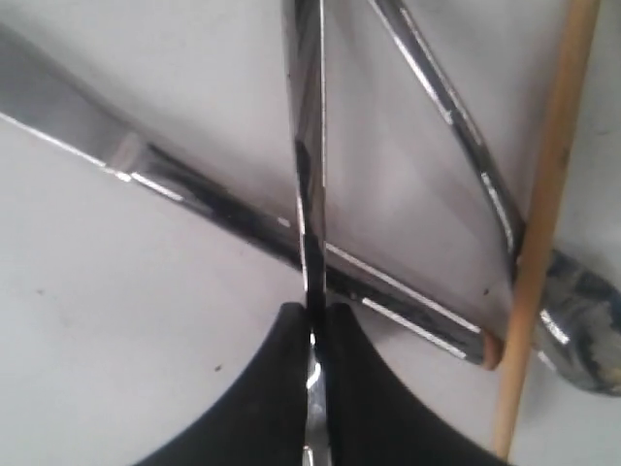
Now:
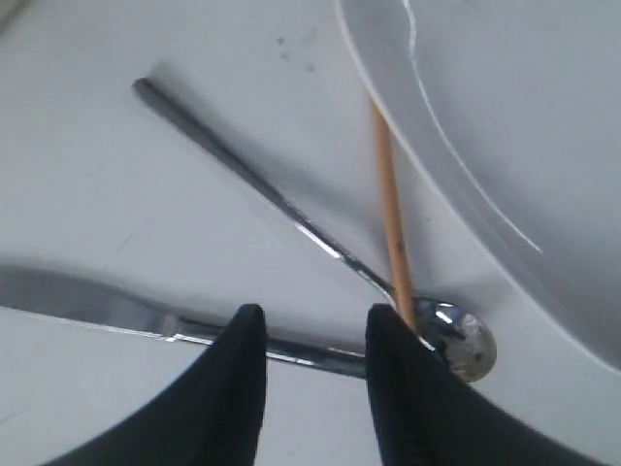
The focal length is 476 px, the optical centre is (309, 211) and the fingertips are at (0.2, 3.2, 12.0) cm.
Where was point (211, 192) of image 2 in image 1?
out of view
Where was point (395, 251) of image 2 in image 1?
[553, 163]
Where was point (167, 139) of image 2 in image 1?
out of view
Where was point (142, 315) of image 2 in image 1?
[89, 122]
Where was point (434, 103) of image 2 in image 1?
out of view
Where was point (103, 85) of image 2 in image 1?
out of view
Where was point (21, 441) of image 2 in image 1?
out of view
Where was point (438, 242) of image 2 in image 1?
[610, 172]
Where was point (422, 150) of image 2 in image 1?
out of view
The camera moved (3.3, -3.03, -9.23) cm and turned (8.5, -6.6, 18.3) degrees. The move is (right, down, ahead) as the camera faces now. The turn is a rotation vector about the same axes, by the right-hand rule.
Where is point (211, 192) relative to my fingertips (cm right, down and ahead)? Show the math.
Same point in image 1: out of view, so can't triangulate
Depth ≈ 21.7 cm
Right of the camera = (x - centre x) × depth / focal length = (211 - 309) × 21.7 / 476 = -4.5 cm
Down from the camera = (y - centre y) × depth / focal length = (192 - 211) × 21.7 / 476 = -0.9 cm
Offset = (right, down, depth) - fingertips = (-4.5, -0.9, 21.7) - (0.2, 3.2, 12.0) = (-4.7, -4.1, 9.7) cm
Between the fingers? no
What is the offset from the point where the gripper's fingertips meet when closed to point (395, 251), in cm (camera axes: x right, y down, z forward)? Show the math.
Same point in image 1: (553, 163)
Lens distortion: small
Corrected for the turn = (553, 163) rotated by (-8.5, 6.6, -18.3) degrees = (603, 145)
Shift in x = 603 - 395 = 208 px
Pixels from centre = 603 - 309 = 294 px
Depth = (focal length × move right - pixels from centre × move ahead) / shift = (476 × 3.3 - 294 × (-9.23)) / 208 = (1570.8 - (-2713.62)) / 208 = 4284.42 / 208 = 20.6 cm
Right of the camera = (x - centre x) × depth / focal length = (395 - 309) × 20.6 / 476 = 3.7 cm
Down from the camera = (y - centre y) × depth / focal length = (251 - 211) × 20.6 / 476 = 1.7 cm
Offset = (right, down, depth) - fingertips = (3.7, 1.7, 20.6) - (0.2, 3.2, 12.0) = (3.5, -1.5, 8.6) cm
Between the fingers? no
